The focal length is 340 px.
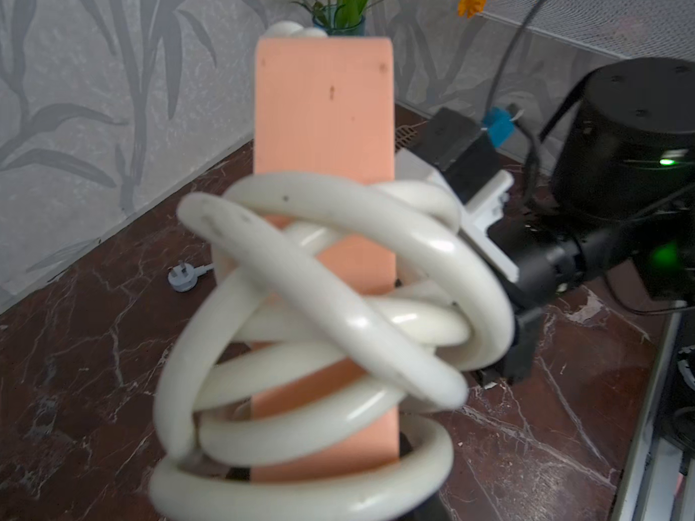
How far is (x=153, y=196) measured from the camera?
58.3cm

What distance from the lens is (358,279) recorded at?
6.7 centimetres

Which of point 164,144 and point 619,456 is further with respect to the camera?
point 164,144

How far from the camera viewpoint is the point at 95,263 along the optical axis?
49.0 cm

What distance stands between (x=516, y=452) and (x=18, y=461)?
552mm

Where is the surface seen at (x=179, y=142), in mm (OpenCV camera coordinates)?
(-299, -195, 579)

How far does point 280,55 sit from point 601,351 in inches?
21.22

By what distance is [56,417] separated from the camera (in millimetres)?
376

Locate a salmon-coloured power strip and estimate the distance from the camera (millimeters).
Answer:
(324, 116), 71 millimeters

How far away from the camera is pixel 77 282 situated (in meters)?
0.471

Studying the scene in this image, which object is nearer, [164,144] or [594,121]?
[594,121]

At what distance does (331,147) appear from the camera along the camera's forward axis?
7.0cm

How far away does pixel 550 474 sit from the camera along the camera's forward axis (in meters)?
0.379

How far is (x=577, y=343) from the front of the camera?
462 millimetres

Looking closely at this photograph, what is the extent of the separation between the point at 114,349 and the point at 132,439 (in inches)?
4.52

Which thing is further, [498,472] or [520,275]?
[498,472]

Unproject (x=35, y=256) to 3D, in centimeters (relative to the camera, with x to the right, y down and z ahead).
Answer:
(-46.4, -0.5, 47.4)

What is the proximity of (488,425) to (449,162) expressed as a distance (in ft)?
1.175
